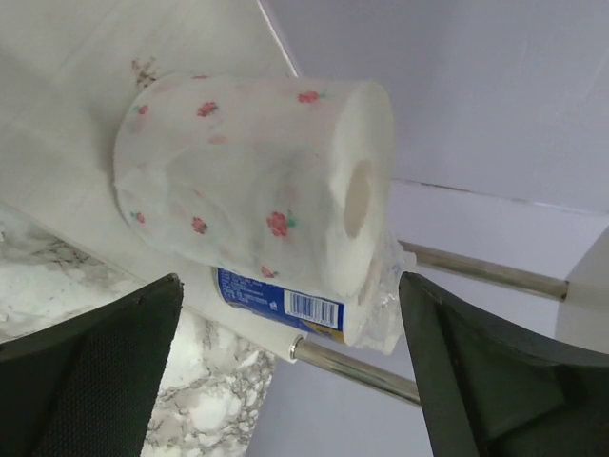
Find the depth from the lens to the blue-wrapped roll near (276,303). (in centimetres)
About 25.9 cm.
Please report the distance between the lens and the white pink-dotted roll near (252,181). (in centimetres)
About 14.5 cm.
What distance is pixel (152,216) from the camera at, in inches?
About 7.2 in.
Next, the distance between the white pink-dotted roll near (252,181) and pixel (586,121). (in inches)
About 15.3 in.
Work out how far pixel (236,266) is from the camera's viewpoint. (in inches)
About 7.0 in.
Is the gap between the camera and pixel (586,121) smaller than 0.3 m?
No.
